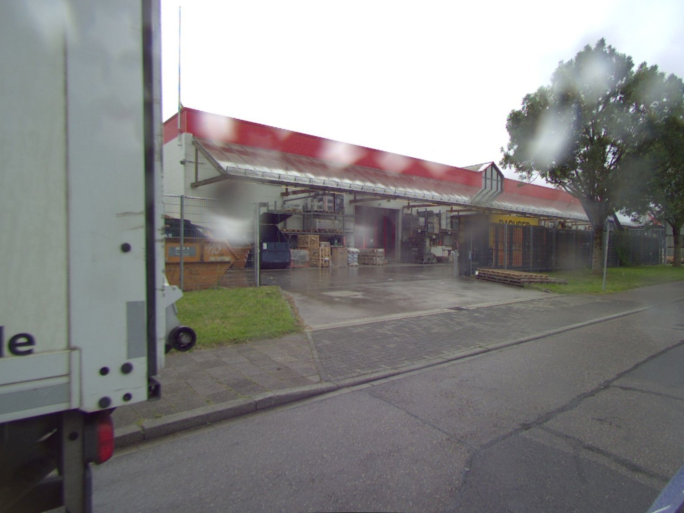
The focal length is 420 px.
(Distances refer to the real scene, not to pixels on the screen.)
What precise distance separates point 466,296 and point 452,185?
31.0 metres

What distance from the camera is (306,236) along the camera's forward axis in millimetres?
26938

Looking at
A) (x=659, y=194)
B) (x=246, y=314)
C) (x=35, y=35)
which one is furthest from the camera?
(x=659, y=194)

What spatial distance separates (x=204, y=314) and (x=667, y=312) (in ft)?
35.3

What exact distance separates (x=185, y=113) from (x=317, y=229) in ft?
96.3

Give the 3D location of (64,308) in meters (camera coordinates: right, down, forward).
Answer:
(-5.28, 0.96, 8.32)

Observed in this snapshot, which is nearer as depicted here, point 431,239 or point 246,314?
point 246,314

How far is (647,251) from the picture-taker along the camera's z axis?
33.2 metres

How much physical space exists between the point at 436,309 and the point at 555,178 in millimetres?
14577

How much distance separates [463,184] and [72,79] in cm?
4247

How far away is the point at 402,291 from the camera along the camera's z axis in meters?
12.6

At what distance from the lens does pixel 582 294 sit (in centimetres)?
1335

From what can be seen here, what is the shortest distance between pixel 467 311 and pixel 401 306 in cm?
153

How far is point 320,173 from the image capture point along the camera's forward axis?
102ft

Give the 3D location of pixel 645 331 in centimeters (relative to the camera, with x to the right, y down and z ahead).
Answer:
(571, 135, 776)

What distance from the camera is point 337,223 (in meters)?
31.8

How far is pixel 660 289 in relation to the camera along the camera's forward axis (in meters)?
16.1

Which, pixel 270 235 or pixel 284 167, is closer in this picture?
pixel 270 235

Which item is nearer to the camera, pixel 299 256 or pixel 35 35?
pixel 35 35

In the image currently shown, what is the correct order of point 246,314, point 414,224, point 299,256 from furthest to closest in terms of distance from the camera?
point 414,224
point 299,256
point 246,314

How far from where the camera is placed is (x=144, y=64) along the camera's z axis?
138 centimetres

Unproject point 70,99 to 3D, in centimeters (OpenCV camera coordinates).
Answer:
(-74, -42, 119)

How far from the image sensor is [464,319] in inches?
349
